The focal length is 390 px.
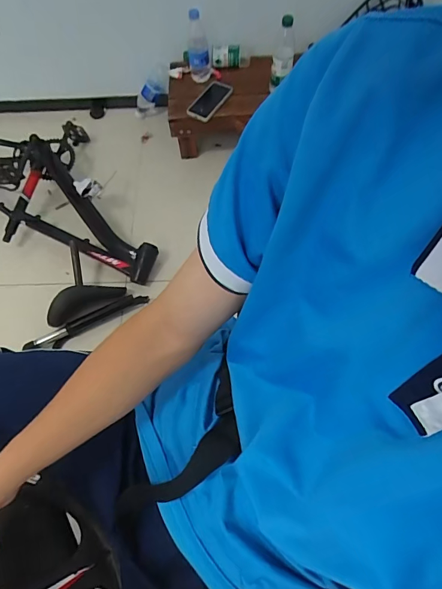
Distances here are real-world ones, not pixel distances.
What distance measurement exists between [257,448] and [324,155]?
0.730ft

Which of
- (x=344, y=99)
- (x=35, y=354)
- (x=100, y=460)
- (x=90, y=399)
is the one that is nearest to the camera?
(x=344, y=99)

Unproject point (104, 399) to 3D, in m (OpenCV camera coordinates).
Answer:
(-0.119, 0.108, 0.399)

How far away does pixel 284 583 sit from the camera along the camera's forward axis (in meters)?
0.34

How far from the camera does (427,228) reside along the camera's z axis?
208 millimetres

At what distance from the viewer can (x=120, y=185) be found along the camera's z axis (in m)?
1.32

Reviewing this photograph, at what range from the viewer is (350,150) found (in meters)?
0.22

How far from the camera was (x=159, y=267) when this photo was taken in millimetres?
1204

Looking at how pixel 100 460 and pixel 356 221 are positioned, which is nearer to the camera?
pixel 356 221

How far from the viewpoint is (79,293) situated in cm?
105.8

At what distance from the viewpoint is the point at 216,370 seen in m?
0.43

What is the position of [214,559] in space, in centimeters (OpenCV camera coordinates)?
(-0.6, 25.3, 37.1)

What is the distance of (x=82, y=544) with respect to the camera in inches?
19.45

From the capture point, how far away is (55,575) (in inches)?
18.32

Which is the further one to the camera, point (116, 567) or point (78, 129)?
point (78, 129)

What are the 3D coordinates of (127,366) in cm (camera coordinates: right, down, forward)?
(-9.5, 7.3, 39.5)

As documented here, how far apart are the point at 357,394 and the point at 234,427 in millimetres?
138

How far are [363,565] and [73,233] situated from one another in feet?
3.83

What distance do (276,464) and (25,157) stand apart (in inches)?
51.97

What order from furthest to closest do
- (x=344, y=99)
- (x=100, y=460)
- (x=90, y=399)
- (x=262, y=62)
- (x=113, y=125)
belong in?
(x=113, y=125)
(x=262, y=62)
(x=100, y=460)
(x=90, y=399)
(x=344, y=99)

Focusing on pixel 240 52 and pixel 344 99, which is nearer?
pixel 344 99

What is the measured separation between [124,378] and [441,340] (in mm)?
291

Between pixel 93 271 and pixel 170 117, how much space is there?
1.853ft
